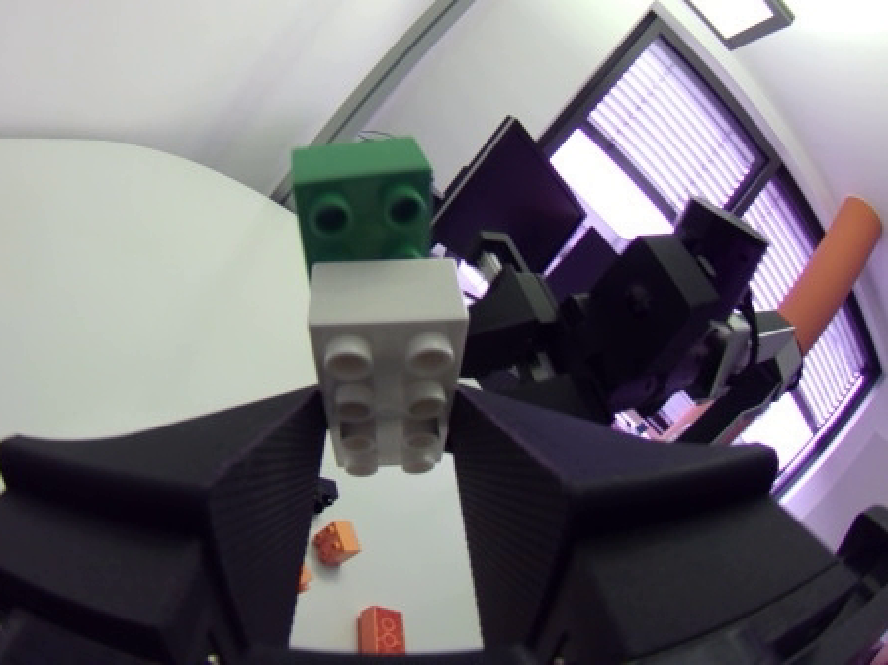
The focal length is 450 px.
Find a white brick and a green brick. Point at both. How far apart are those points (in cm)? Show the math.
White brick: pixel (392, 369), depth ≈ 9.5 cm
Green brick: pixel (360, 200), depth ≈ 9.2 cm
Offset across the image ≈ 3.6 cm
Depth offset = 9.5 - 9.2 = 0.3 cm
Straight-line distance = √(offset across the image² + depth offset²) = √(3.6² + 0.3²) = 3.6 cm
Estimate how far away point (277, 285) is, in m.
0.673
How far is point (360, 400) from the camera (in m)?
0.096
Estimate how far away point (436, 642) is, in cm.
31.4
